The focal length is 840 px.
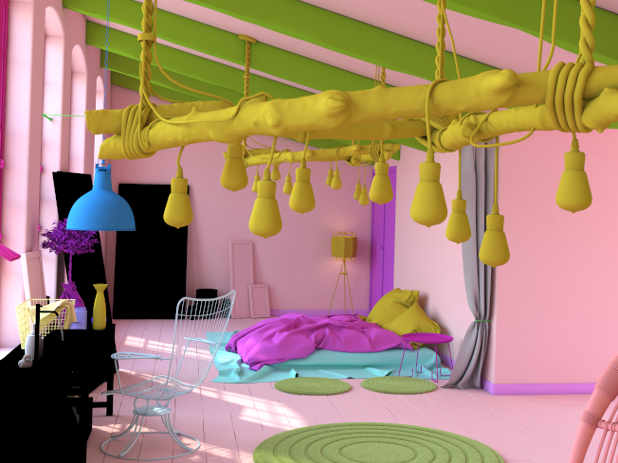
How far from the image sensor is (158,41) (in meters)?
10.3

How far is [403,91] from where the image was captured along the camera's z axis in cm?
230

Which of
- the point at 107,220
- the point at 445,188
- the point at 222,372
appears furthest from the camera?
the point at 445,188

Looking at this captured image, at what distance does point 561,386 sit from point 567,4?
16.9 ft

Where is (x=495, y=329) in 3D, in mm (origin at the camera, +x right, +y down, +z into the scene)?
(1947, 1029, 8783)

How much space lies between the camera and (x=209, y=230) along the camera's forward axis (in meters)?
14.3

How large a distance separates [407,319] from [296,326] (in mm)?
1411

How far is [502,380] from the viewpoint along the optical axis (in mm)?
8801

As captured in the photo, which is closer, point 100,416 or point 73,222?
point 73,222

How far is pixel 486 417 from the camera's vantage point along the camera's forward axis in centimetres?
786

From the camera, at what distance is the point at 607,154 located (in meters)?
8.88

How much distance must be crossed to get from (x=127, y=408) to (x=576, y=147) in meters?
6.32

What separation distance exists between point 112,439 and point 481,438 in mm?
3032

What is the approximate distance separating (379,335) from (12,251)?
503cm

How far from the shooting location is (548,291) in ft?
29.0

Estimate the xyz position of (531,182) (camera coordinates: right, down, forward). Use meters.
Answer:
(2.34, -0.52, 8.77)

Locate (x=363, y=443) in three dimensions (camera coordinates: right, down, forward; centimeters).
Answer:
(43, 167, 672)

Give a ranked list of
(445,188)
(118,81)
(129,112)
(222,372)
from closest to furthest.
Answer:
1. (129,112)
2. (222,372)
3. (445,188)
4. (118,81)

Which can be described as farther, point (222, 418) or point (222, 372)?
point (222, 372)

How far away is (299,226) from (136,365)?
17.0 feet

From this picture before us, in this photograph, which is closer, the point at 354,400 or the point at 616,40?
the point at 616,40

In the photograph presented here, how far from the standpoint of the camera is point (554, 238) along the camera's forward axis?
883 centimetres

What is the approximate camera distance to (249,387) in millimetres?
8901
